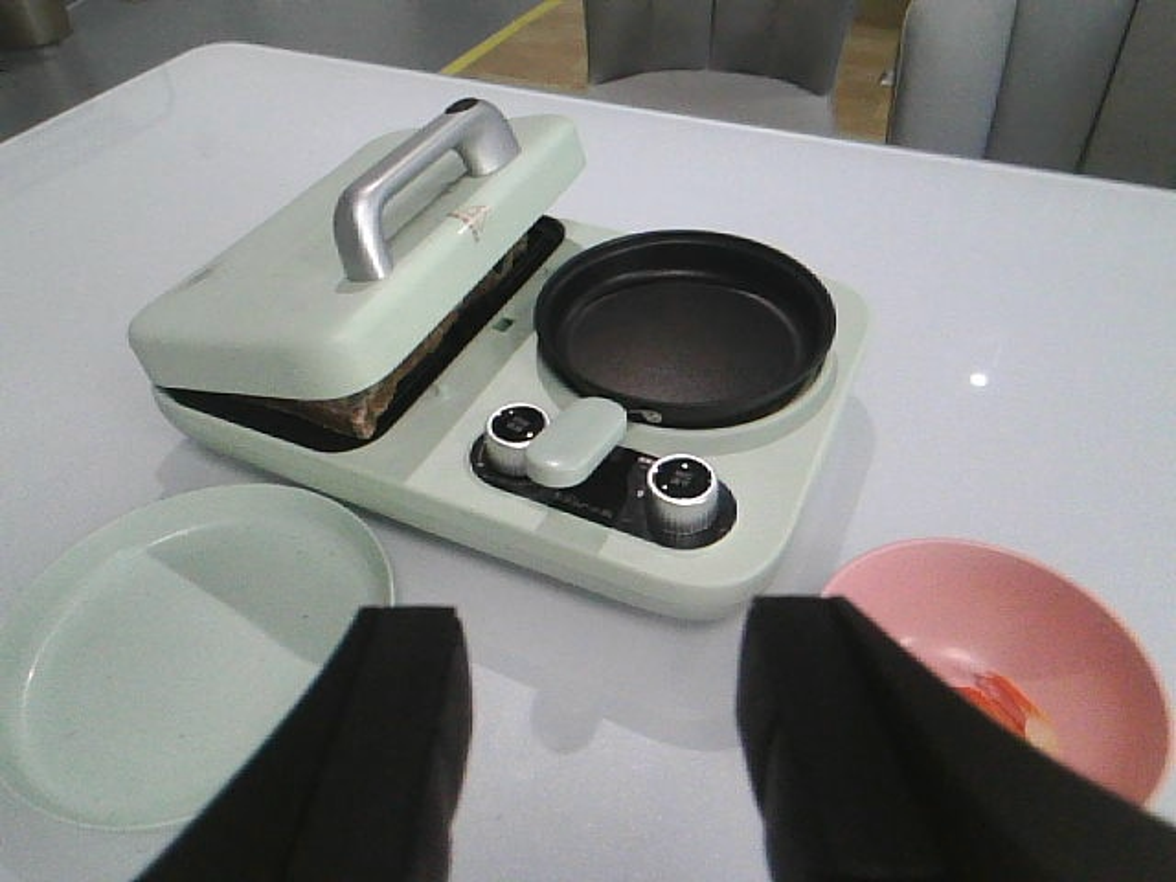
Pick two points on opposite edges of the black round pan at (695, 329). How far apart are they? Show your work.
Actual size ≈ 15.9 cm
Edge pixels: (537, 329), (833, 329)
Apparent size = 833 − 537 = 296 px
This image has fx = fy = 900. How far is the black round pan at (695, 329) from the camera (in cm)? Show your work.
Distance = focal length × actual size / apparent size = 900 × 15.9 / 296 = 48.3 cm
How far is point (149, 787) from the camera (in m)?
0.383
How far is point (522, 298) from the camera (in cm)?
54.3
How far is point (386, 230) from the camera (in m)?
0.473
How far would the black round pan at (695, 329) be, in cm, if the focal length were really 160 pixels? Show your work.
Distance = focal length × actual size / apparent size = 160 × 15.9 / 296 = 8.6 cm
